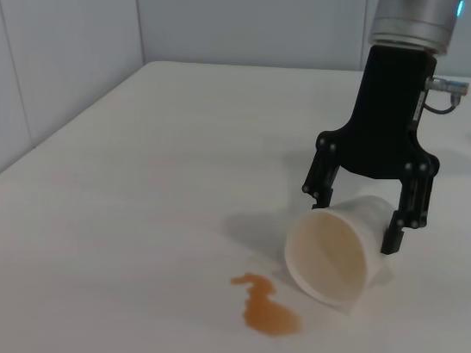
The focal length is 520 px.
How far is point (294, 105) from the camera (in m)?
0.766
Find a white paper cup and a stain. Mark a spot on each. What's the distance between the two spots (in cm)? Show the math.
White paper cup: pixel (334, 257), depth ≈ 40.6 cm
Stain: pixel (265, 315), depth ≈ 39.1 cm
Difference in the image plane ≈ 6.8 cm
Depth difference = 40.6 − 39.1 = 1.5 cm
Distance = √(difference in the image plane² + depth difference²) = √(6.8² + 1.5²) = 7.0 cm
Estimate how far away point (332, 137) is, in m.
0.408
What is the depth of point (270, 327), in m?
0.380
